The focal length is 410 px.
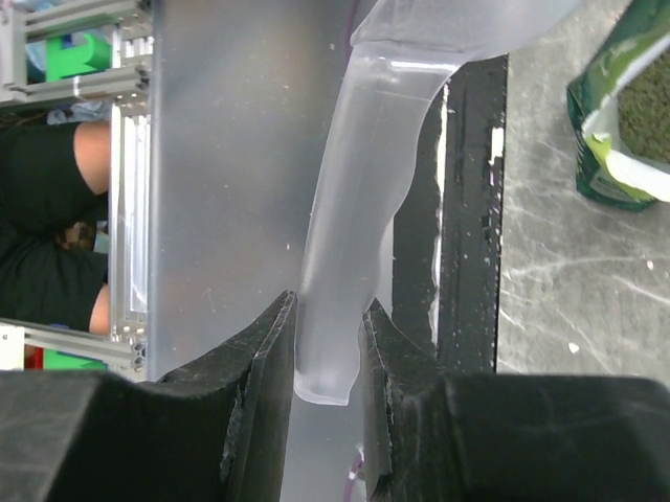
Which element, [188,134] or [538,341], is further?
[188,134]

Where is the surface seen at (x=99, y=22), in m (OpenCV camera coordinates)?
(-0.388, -0.361, 0.649)

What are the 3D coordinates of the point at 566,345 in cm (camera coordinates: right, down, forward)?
(22.8, 9.9, 41.5)

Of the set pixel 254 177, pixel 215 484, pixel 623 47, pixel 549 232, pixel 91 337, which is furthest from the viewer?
pixel 91 337

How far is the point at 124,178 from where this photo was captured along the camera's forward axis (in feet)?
2.11

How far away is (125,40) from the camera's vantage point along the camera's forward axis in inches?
25.19

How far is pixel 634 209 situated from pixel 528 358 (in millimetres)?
178

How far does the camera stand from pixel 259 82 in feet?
1.78

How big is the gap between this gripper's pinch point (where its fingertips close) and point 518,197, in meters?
0.35

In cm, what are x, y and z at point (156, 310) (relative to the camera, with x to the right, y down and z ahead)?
(-28.3, 9.3, 62.3)

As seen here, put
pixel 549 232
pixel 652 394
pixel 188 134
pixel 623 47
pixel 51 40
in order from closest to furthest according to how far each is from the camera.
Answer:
pixel 652 394, pixel 623 47, pixel 549 232, pixel 188 134, pixel 51 40

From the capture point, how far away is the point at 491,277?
1.444 ft

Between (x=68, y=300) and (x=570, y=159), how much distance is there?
0.83 metres

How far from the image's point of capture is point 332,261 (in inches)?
5.21

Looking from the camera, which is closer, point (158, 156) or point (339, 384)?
point (339, 384)

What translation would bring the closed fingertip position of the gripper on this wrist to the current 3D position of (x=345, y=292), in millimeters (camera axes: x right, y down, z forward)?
(6, -4, -14)

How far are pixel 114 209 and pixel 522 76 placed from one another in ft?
1.98

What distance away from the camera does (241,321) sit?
1.843 feet

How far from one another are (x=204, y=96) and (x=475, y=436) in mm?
630

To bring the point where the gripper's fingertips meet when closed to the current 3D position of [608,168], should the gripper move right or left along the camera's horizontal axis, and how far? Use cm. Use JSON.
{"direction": "right", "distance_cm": 14.5}

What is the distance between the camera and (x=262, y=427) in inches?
3.27

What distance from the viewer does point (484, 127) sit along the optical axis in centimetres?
44.1

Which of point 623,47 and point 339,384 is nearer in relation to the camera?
point 339,384

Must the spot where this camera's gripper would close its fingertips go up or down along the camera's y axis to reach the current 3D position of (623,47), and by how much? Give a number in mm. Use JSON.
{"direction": "up", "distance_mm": 135}

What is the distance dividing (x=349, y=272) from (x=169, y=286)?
0.55 meters

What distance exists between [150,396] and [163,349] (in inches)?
25.40

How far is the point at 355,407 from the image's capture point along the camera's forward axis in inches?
19.63
